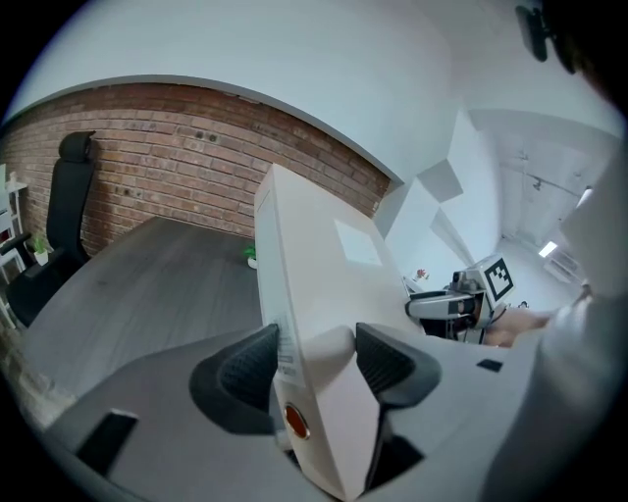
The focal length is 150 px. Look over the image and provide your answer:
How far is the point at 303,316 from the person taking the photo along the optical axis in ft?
0.277

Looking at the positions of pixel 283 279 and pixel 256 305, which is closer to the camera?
pixel 283 279

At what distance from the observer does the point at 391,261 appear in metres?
0.185

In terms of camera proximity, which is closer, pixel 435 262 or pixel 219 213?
pixel 219 213

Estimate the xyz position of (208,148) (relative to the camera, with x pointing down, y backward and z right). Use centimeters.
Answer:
(-49.3, -52.9, -50.8)

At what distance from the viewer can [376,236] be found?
189 millimetres

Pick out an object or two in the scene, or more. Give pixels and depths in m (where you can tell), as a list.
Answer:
- brick wall [167,147]
- folder [314,285]: 0.099 m

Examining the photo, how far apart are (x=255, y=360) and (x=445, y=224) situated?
1.795 metres

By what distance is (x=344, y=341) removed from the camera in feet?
0.303

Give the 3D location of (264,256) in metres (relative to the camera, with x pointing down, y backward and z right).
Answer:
(0.004, -0.110, -0.039)

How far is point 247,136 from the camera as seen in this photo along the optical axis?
56.8 centimetres

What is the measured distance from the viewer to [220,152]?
559 millimetres

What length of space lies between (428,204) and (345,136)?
739 millimetres

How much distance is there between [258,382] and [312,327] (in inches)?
1.73

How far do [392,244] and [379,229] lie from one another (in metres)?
0.130

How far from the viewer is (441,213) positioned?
1040 millimetres

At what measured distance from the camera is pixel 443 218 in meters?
1.100
